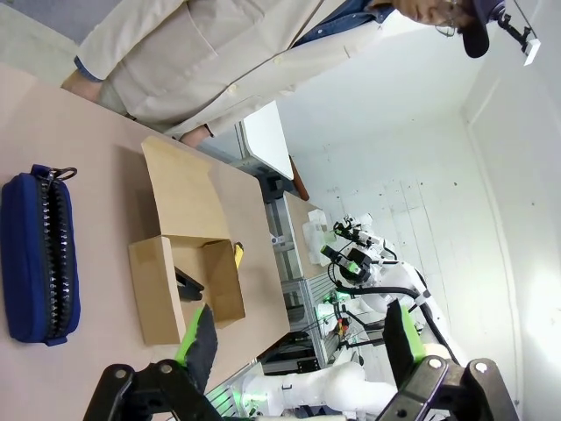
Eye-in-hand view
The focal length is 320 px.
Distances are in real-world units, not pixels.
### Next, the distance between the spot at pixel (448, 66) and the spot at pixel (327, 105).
About 1.09 m apart.

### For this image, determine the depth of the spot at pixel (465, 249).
Somewhere near 2.96 m.

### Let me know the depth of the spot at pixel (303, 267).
It's roughly 2.09 m from the lens.

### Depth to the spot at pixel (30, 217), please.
Depth: 0.26 m.

